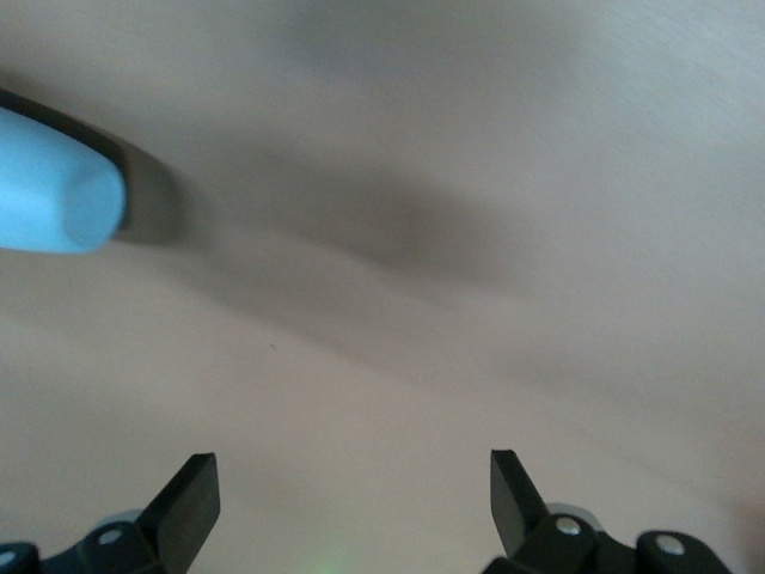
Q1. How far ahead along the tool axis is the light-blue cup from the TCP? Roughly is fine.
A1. 7 cm

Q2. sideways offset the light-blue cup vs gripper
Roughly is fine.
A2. Left by 15 cm

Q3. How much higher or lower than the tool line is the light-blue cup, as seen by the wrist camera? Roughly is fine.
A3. Up by 10 cm

